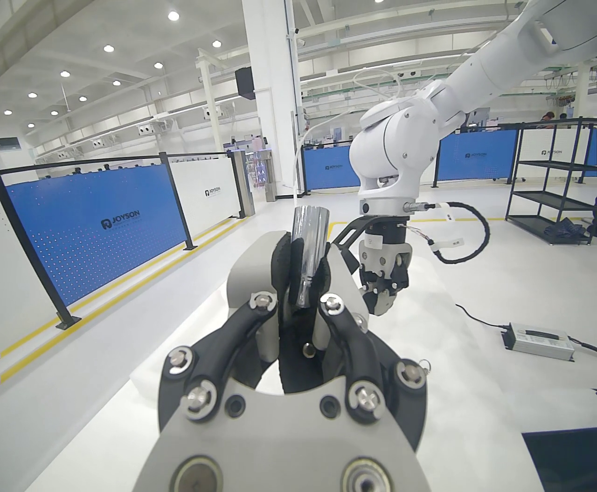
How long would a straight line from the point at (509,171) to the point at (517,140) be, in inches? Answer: ~23.2 in
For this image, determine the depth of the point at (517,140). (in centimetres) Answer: ~385.7 cm
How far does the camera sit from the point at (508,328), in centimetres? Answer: ~107.4 cm
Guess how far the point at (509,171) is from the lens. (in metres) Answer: ~4.134 m
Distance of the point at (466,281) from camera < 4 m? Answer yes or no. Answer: Yes
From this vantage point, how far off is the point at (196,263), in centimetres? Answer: ~249.9 cm
